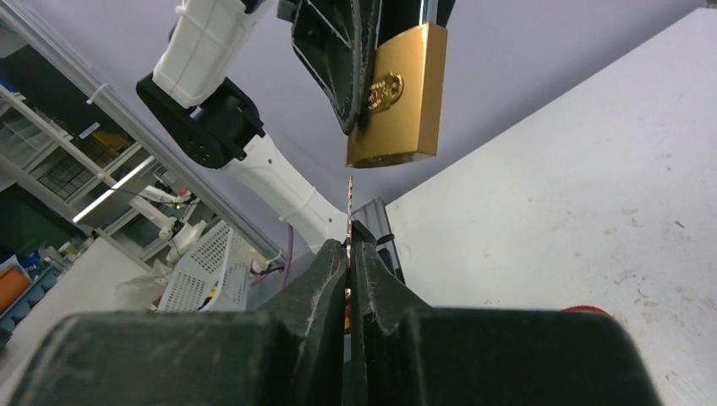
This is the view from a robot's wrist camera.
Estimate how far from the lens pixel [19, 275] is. Depth: 82.7 inches.
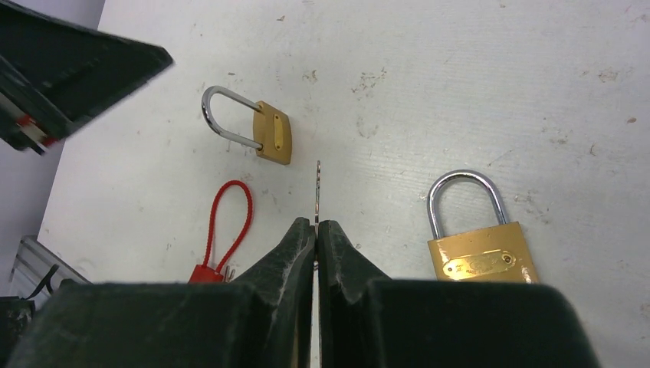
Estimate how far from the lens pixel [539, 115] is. Depth: 9.9 inches.
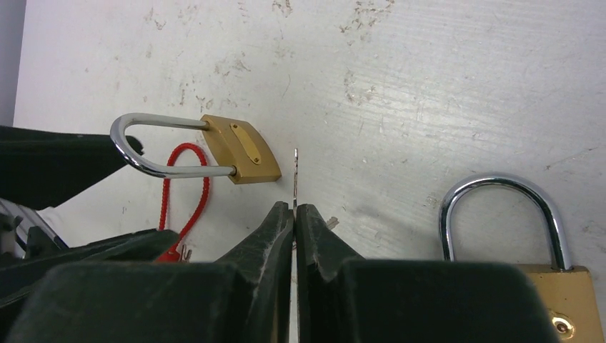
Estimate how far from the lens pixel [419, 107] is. Depth: 7.4 inches.
